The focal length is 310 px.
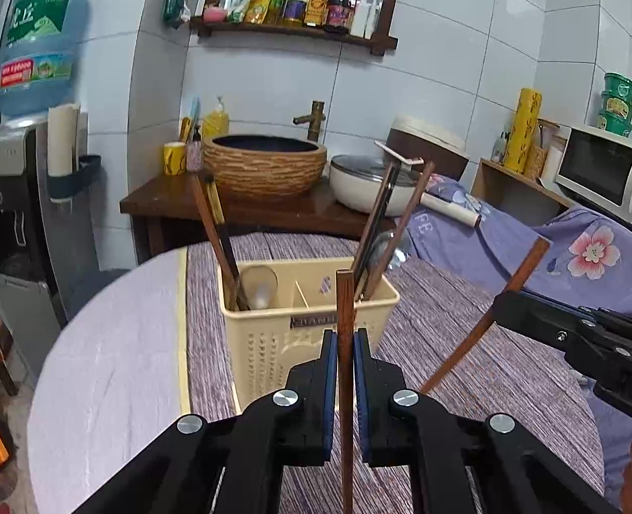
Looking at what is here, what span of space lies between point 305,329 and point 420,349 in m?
0.249

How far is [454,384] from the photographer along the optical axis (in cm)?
35.2

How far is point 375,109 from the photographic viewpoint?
1087 mm

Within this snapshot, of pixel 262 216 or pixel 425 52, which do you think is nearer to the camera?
pixel 262 216

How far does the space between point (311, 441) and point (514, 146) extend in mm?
1300

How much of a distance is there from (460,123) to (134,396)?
53.24 inches

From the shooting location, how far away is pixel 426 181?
10.17 inches

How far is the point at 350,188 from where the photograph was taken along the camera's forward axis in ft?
2.662

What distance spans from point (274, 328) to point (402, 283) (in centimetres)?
39.2

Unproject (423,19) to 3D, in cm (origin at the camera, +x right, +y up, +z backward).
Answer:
(38.8, 92.7, -89.7)

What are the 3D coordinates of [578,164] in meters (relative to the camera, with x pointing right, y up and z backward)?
(0.860, 0.314, -0.726)

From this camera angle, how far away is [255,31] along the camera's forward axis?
36.17 inches

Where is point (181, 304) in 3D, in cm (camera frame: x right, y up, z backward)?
(-19.7, -6.8, -42.1)

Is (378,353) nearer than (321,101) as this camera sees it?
Yes

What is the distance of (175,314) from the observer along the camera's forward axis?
1.319 feet

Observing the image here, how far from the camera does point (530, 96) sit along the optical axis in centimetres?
87.4

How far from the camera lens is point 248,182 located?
2.587 feet

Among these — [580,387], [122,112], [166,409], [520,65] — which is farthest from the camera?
[520,65]

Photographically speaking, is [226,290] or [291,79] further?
[291,79]

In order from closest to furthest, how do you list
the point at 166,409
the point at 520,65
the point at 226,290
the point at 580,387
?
1. the point at 226,290
2. the point at 166,409
3. the point at 580,387
4. the point at 520,65

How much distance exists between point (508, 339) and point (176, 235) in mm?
898

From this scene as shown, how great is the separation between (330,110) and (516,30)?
0.938 meters

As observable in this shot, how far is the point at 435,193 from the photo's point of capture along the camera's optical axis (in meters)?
0.836
